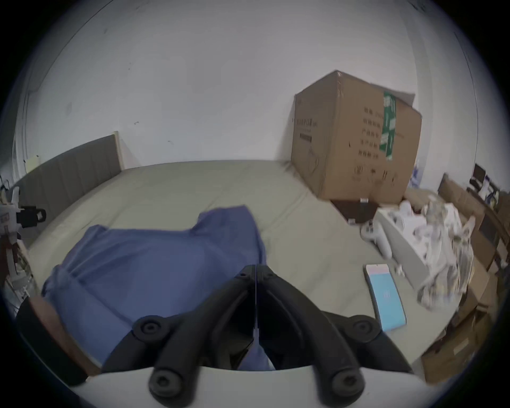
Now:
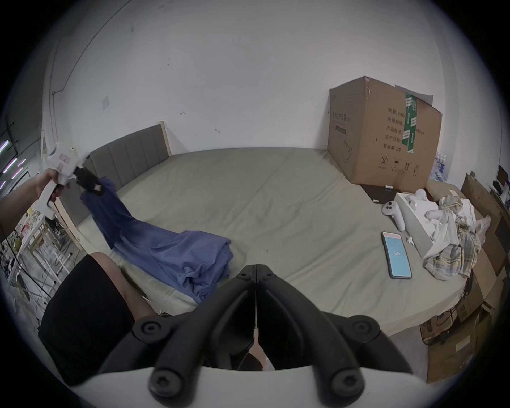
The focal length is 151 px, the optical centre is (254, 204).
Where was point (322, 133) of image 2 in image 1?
[285, 143]
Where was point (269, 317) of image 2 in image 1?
on the gripper
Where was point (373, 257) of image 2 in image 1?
[355, 306]
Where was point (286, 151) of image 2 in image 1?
[244, 164]
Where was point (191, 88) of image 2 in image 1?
[147, 94]
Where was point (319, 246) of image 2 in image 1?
hidden
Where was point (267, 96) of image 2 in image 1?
[225, 103]
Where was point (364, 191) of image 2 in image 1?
[336, 209]
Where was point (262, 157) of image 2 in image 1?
[215, 172]
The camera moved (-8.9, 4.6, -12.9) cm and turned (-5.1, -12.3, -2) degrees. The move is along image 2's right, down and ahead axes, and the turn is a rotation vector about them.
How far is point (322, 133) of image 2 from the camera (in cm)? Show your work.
Same point in image 1: (285, 143)
Lens distortion: too large to triangulate
Depth ≈ 105.0 cm
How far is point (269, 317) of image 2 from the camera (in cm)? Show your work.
Same point in image 1: it moves with the camera, so can't triangulate
Depth ≈ 7.2 cm
